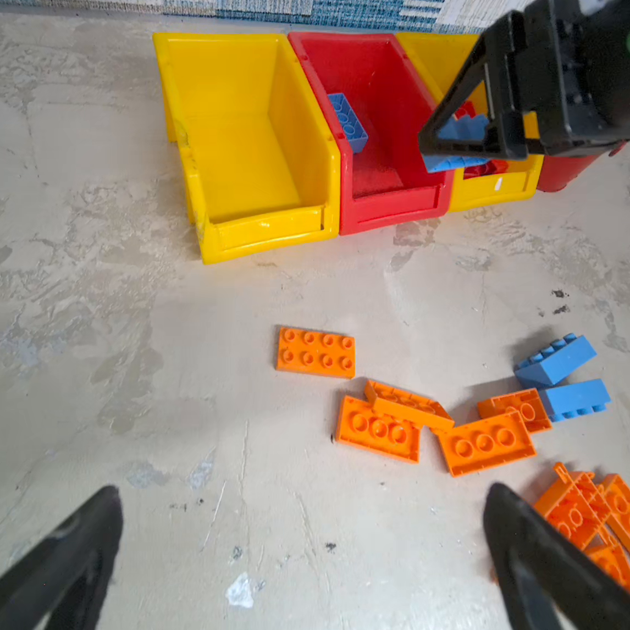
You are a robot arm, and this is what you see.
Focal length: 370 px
claw tip to the red container seen at (357, 65) distance - 16.0 in.
shift to point the fingers at the yellow bin seen at (247, 127) - Left 2.0 in and up 2.1 in.
end effector tip to the blue brick seen at (551, 365) distance - 12.2 in.
